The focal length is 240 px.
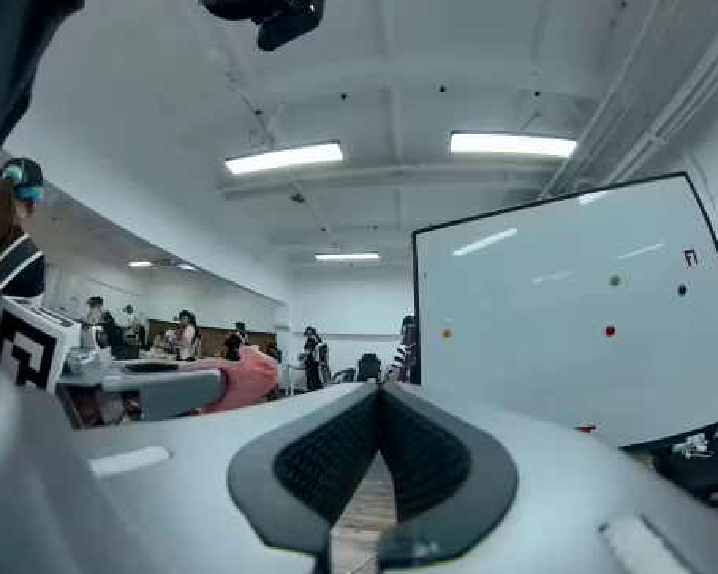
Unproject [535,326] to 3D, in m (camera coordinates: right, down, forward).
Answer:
(0.591, 0.145, 0.678)

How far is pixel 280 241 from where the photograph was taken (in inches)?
193.38

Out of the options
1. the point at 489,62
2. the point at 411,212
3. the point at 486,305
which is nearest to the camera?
the point at 486,305

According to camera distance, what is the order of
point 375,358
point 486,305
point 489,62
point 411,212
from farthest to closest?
point 375,358 > point 411,212 > point 489,62 > point 486,305

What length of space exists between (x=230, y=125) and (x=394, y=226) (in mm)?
3195

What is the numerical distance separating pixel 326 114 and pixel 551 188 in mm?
2959

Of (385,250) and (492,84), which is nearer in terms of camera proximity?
(492,84)

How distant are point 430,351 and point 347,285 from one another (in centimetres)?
467.2

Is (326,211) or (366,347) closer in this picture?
(326,211)

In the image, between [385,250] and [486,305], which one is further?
[385,250]

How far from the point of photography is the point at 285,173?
10.235ft

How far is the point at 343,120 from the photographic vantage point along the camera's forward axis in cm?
239.6

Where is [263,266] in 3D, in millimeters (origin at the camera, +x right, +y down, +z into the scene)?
(-1997, -408, 4820)

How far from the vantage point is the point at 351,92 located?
2.022 metres

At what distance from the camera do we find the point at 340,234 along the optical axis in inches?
183.25

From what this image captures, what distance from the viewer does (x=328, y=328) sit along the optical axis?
5453 millimetres

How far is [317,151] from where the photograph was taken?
6.183ft

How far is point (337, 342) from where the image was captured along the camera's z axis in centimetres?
539.4

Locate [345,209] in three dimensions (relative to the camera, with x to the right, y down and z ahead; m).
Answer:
(-0.247, -1.345, 4.001)

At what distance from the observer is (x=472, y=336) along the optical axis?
80.3 centimetres

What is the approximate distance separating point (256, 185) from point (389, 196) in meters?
2.053

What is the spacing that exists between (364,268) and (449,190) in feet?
9.107

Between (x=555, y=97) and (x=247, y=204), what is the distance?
4.697 metres
